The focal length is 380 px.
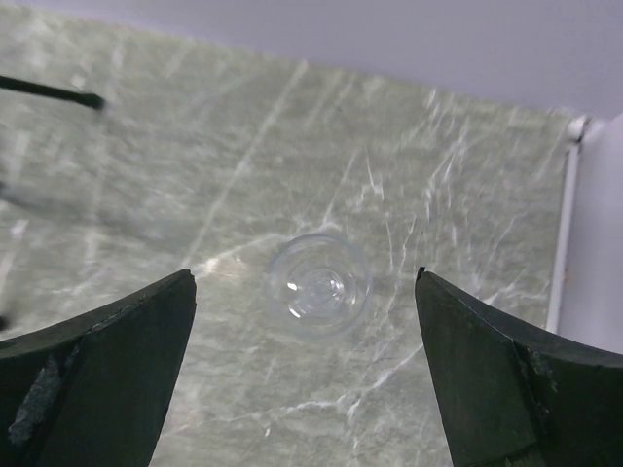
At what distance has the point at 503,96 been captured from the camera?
45.4cm

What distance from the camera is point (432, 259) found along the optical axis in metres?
0.424

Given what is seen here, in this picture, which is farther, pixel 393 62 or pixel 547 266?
pixel 393 62

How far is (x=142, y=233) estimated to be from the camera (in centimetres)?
43.8

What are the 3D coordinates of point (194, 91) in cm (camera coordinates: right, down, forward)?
(-15.4, -17.3, 47.1)

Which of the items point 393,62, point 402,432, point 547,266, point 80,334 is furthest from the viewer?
point 393,62

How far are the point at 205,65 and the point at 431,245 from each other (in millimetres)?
353

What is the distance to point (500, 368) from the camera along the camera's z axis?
7.9cm

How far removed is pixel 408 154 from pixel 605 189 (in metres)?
0.221

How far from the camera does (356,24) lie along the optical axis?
0.406m

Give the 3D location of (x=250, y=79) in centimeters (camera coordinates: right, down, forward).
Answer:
(-8.5, -18.9, 47.3)

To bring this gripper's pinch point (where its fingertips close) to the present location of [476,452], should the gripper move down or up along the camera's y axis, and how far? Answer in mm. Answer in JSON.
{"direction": "down", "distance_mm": 35}

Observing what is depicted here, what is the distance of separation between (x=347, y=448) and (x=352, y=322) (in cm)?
12.6

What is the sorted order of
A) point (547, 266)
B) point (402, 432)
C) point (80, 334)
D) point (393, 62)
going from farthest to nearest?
point (393, 62) → point (547, 266) → point (402, 432) → point (80, 334)

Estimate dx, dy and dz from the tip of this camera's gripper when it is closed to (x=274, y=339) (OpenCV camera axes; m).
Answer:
(-0.042, 0.097, 0.262)

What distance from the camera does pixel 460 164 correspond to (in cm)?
44.5

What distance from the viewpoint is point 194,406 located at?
1.312ft

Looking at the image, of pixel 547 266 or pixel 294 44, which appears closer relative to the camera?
pixel 547 266

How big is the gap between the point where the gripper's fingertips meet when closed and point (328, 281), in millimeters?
276

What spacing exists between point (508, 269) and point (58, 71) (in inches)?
23.51

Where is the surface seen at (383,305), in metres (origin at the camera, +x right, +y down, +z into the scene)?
(0.070, 0.080, 0.416)

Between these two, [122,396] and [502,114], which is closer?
[122,396]

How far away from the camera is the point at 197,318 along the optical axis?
0.418 meters

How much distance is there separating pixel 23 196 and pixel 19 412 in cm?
49.6

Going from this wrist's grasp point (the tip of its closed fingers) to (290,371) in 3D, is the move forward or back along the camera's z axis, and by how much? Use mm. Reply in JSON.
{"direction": "forward", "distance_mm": 255}

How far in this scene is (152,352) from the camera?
11.0 cm

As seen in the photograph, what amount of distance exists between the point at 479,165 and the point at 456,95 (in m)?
0.092
